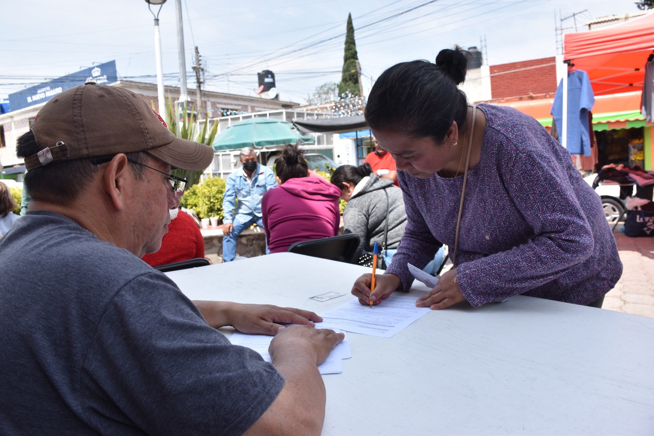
Input: Looking at this picture, how long is the orange and blue pen @ (373, 271)? Answer in mm. Number only.
Output: 142
Input: how wide would u say the orange and blue pen @ (373, 271) is
Answer in mm. Number only.
Output: 9
Input: The brown baseball cap @ (108, 129) vs the orange and blue pen @ (373, 271), which is nearer the lens?
Output: brown baseball cap
